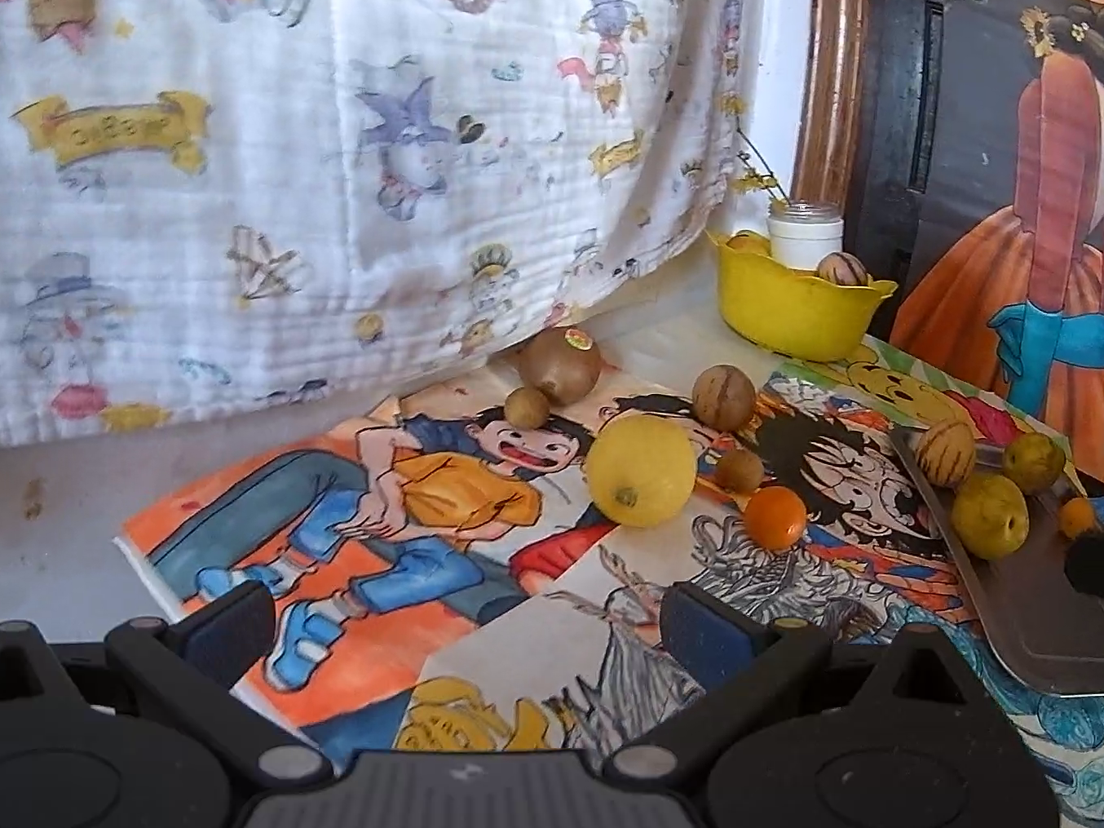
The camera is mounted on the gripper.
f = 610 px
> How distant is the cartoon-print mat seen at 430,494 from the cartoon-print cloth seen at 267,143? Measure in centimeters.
around 17.9 cm
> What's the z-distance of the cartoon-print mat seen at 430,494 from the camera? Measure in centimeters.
around 29.7 cm
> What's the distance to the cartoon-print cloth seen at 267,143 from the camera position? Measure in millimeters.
around 201 mm
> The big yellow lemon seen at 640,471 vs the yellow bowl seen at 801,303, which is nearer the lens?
the big yellow lemon
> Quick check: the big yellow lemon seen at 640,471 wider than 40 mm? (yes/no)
yes
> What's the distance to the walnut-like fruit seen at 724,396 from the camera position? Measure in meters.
around 0.385 m
